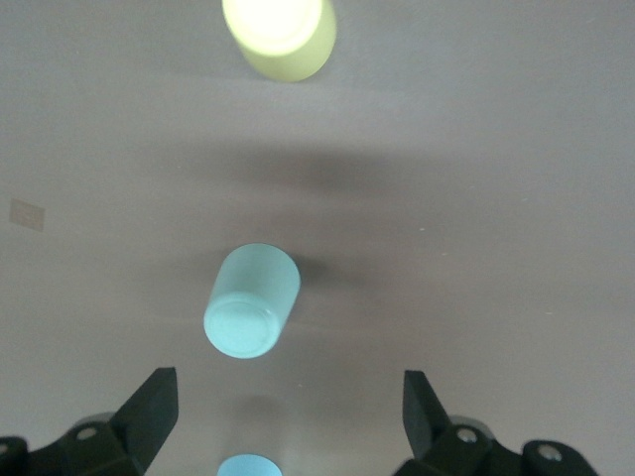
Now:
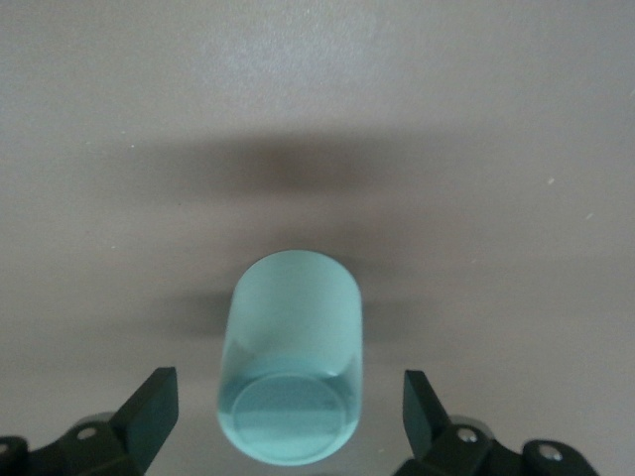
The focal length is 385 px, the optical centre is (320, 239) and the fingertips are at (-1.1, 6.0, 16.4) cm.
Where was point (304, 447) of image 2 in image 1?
[245, 347]
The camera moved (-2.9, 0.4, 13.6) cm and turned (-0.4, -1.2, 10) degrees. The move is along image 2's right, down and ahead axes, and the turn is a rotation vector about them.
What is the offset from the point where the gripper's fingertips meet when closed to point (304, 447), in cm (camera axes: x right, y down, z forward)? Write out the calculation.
In image 1: (245, 347)
Lens distortion: small
With the camera's turn undone = (245, 347) rotated by (0.4, 1.2, -10) degrees = (273, 354)
Shift in y = 354 - 447 = -93 px
Pixels from centre = 354 - 239 = 115 px
Depth = (focal length * move down - pixels from centre * move ahead) / shift = (385 * 0.4 - 115 * 13.6) / (-93) = (154 - 1564) / (-93) = -1410 / (-93) = 15.2 cm
Right of the camera = (x - centre x) * depth / focal length = (304 - 320) * 15.2 / 385 = -0.6 cm
Down from the camera = (y - centre y) * depth / focal length = (447 - 239) * 15.2 / 385 = 8.2 cm
From the fingertips = (right, down, depth) - fingertips = (-0.6, 8.2, 15.2) - (-1.1, 6.0, 16.4) = (0.5, 2.2, -1.2) cm
Between the fingers? no
